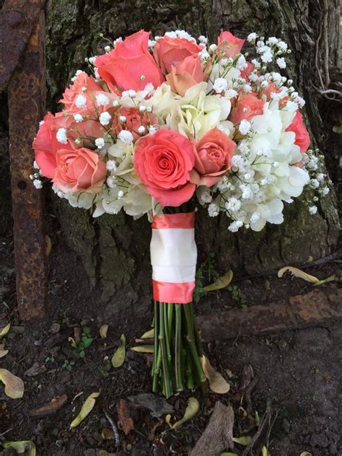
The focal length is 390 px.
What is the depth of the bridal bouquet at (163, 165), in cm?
31.7
